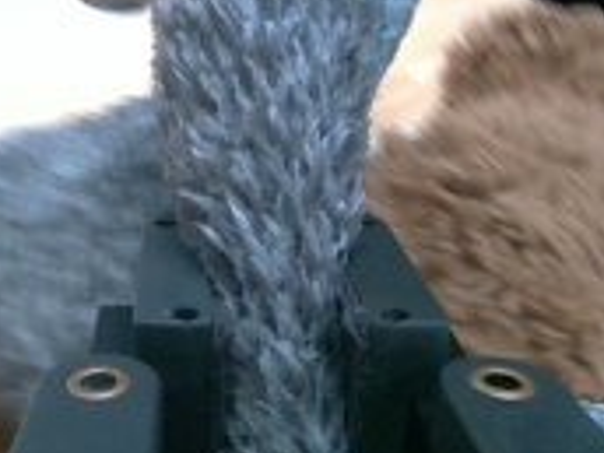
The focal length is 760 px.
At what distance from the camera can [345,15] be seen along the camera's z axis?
0.104 meters

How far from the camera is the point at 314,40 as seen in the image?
101 mm

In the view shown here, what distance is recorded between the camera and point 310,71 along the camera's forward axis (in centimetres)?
10.0

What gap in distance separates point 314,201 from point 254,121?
0.50 inches

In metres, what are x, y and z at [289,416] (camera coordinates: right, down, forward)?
(-0.002, 0.021, 0.084)

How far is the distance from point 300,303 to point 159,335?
0.019 meters

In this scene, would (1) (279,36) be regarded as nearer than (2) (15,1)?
Yes

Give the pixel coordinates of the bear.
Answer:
(560,212)

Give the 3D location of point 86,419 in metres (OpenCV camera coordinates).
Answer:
(-0.020, 0.018, 0.067)

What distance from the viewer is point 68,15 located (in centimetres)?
39.3

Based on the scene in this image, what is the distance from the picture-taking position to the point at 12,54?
14.12 inches

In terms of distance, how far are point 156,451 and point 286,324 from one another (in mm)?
28

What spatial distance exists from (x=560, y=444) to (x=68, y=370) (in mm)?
47

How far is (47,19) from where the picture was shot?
1.269 feet

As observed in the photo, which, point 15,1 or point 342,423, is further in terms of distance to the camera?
point 15,1

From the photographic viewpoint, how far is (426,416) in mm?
82

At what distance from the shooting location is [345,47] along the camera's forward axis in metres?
0.103

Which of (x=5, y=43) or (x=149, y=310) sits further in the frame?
(x=5, y=43)
